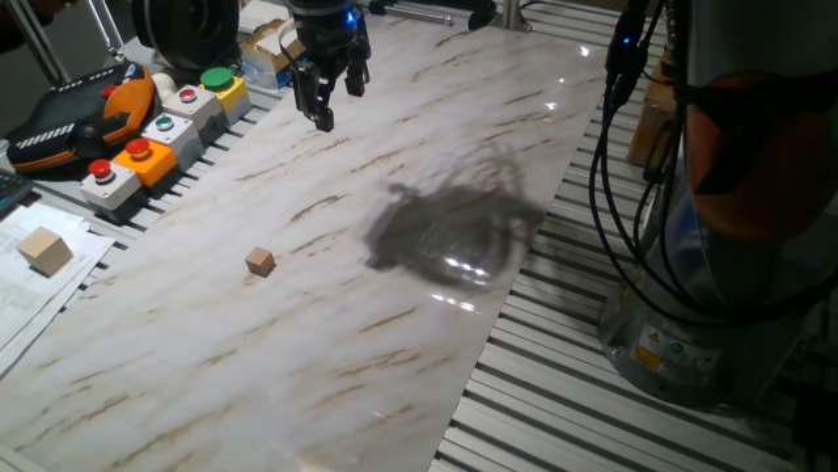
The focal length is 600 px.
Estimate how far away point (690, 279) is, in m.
0.67
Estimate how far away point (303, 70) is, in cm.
73.7
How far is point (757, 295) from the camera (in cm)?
65.3
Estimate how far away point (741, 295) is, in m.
0.65
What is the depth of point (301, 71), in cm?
73.6
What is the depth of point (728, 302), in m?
0.65
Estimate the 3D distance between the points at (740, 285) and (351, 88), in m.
0.56
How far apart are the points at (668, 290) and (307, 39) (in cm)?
51.7
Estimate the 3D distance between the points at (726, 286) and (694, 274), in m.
0.03
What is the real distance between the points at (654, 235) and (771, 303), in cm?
14.2
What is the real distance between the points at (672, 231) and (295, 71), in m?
0.49
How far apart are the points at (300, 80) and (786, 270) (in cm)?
59.9
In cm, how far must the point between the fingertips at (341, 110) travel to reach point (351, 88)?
4.4
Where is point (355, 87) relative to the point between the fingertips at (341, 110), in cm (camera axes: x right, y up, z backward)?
1.9, 3.7, -1.6
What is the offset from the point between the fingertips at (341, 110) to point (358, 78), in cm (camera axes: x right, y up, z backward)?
2.4, 4.6, -0.1
